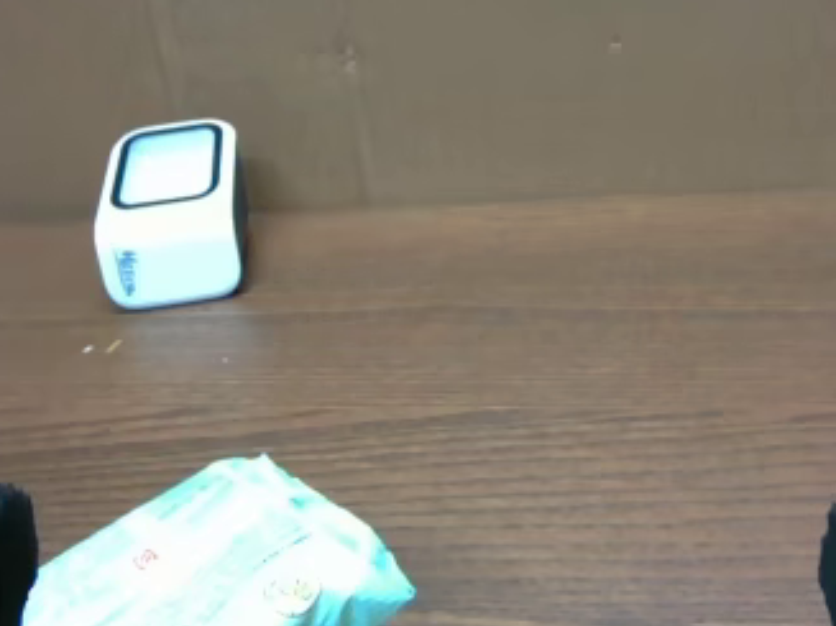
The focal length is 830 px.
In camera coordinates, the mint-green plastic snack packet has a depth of 188mm.
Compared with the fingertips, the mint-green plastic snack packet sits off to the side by 48mm left.
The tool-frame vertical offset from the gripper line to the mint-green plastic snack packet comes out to 84mm down.
